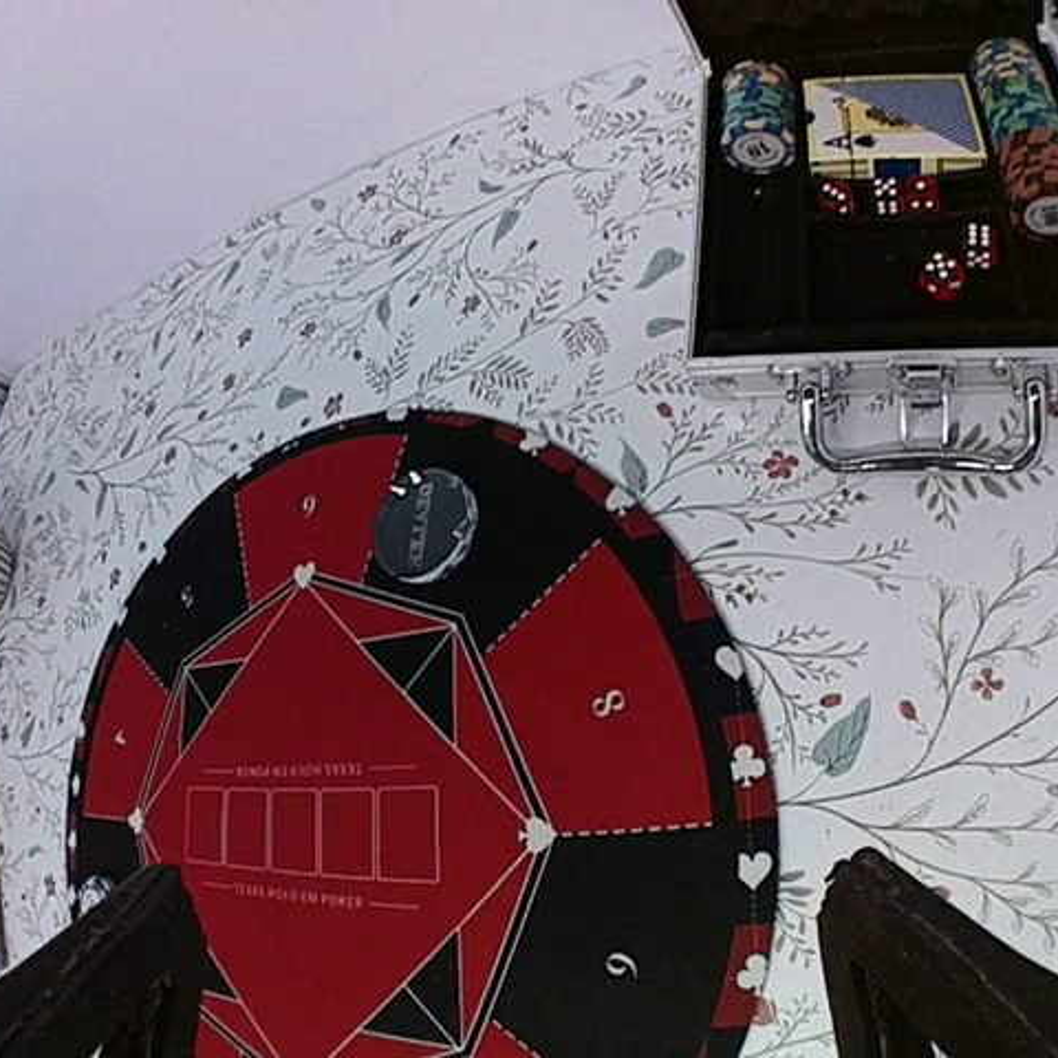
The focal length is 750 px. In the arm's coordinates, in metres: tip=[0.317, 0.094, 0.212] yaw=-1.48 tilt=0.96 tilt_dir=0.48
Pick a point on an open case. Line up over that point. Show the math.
Open case: pixel (915, 366)
Going straight down, the gripper lands at: (767, 846)
Gap right in the picture ≈ 0.092 m
Gap up in the picture ≈ 0.169 m
Picture right, in the arm's axes = (cos(yaw), sin(yaw)) = (cos(-1.48), sin(-1.48)) = (0.091, -0.996)
Picture up, in the arm's axes = (-sin(yaw), cos(yaw)) = (0.996, 0.091)
Move = gap right × picture right + gap up × picture up = 0.092 × (0.091, -0.996) + 0.169 × (0.996, 0.091) = (0.177, -0.076) m
Goal = tip + move = (0.317, 0.094) + (0.177, -0.076) = (0.494, 0.018) m
Distance to move = √(0.177² + (-0.076)²) = 0.193 m
Lined up already (within 0.02 m)? 0.193 ≥ 0.02, so no
